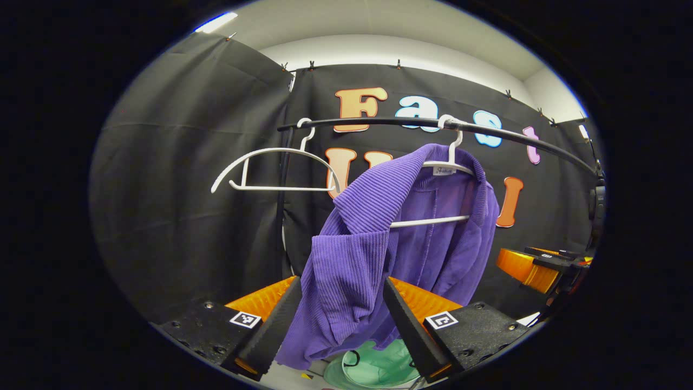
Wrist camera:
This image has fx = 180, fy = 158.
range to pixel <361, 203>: 17.2 cm
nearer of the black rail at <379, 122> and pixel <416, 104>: the black rail at <379, 122>
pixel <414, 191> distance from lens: 23.8 cm
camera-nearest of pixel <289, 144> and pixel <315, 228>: pixel <289, 144>
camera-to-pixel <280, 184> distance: 39.8 cm
